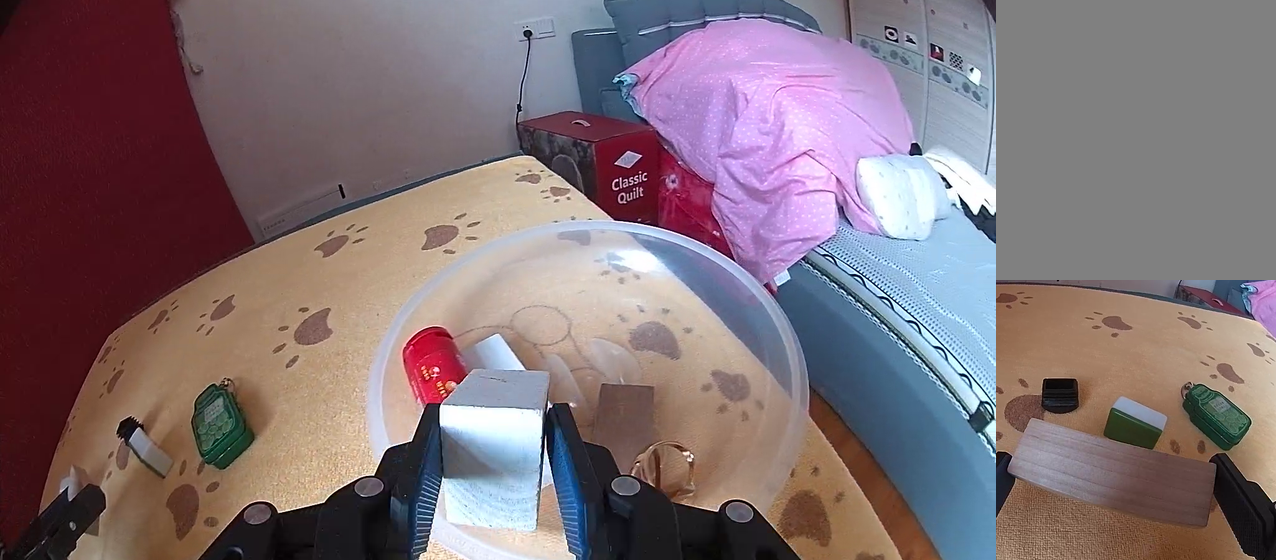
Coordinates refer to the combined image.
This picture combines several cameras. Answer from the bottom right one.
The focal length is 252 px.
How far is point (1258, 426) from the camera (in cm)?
23.2
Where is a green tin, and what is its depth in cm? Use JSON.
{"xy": [1218, 419], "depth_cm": 20.0}
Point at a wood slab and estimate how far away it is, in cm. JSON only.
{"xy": [1114, 474], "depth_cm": 10.1}
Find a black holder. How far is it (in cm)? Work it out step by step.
Location: (1060, 395)
Endpoints: (1041, 396), (1078, 396)
Apparent size = 1078 - 1041 = 37 px
Actual size: about 2.9 cm
Distance = focal length * actual size / apparent size = 252 * 2.9 / 37 = 19.8 cm
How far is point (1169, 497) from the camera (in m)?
0.095
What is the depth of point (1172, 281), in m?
1.567
